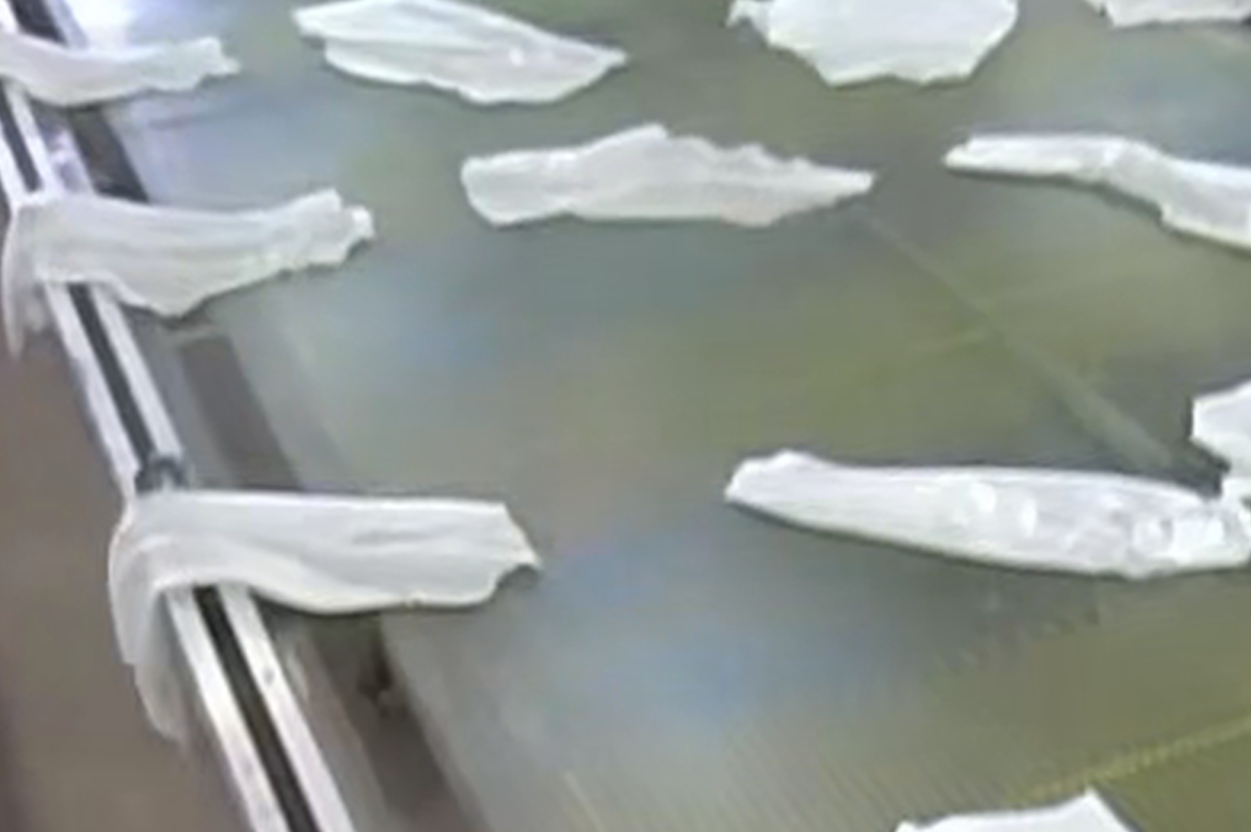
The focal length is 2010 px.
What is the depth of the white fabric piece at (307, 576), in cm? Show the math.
Edge pixels: (132, 677), (505, 505)
True size ≈ 27.4 cm
Apparent size = √((505 - 132)² + (677 - 505)²) = 411 px
Depth = focal length · true size / apparent size = 2010 · 27.4 / 411 = 134.0 cm
